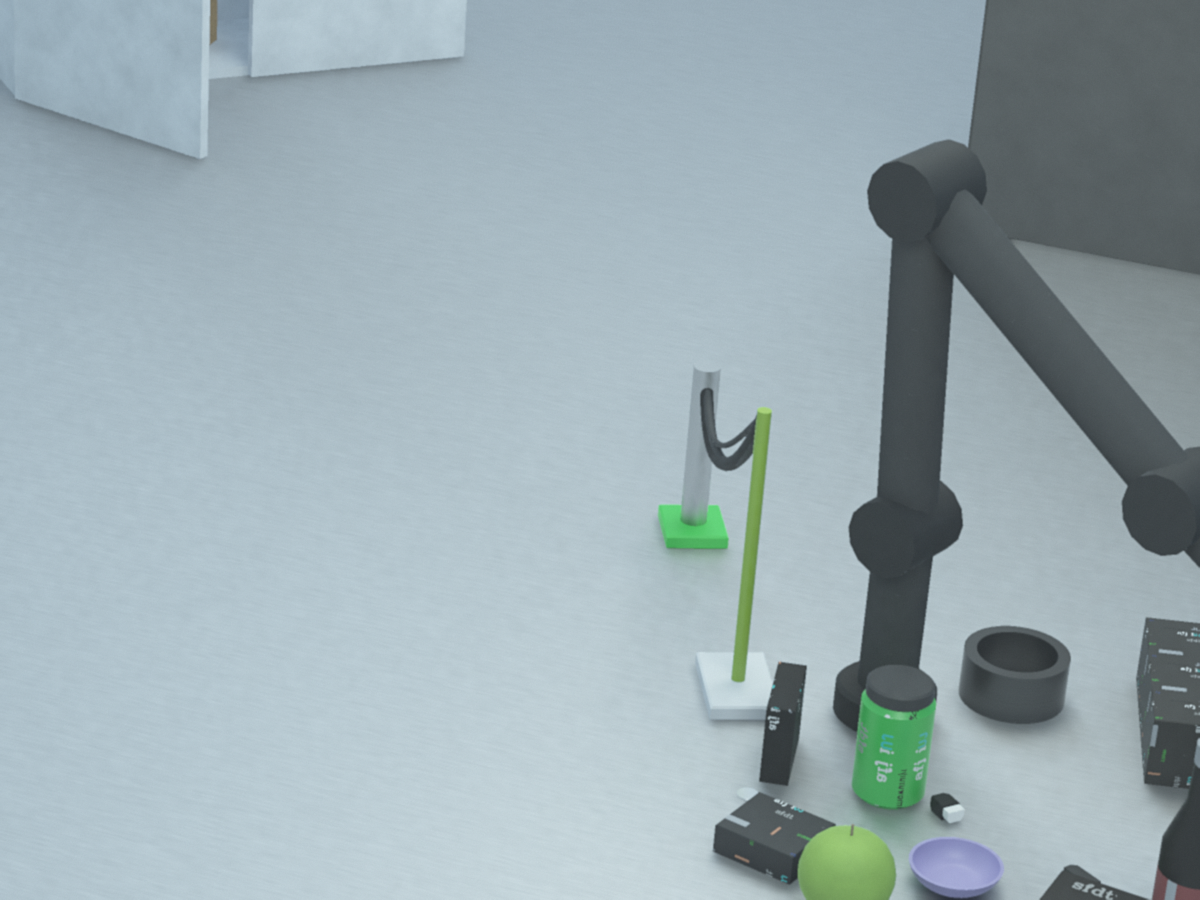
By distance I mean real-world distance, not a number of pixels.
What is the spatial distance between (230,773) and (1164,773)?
32.73 inches

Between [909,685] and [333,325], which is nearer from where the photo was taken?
[909,685]

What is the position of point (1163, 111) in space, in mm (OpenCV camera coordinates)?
(672, -404, 4050)

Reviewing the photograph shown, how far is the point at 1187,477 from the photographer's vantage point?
9.182ft

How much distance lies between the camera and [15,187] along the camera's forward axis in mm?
4118

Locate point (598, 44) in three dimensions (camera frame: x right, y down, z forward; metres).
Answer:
(-0.002, -0.564, 4.725)

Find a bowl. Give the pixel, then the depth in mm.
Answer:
(955,866), 2896 mm

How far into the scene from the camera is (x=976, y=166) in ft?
9.538

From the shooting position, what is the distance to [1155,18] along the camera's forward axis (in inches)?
157.77

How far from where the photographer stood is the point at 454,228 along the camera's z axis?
409.5 cm

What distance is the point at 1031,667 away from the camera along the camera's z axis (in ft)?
10.480

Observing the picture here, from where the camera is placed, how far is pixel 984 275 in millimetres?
2865

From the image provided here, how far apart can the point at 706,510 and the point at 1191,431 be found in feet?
2.073

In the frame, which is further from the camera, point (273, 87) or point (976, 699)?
point (273, 87)

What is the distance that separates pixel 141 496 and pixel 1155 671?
1031mm

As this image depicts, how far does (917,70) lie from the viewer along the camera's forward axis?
185.74 inches

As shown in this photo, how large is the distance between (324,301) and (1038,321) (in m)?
1.234
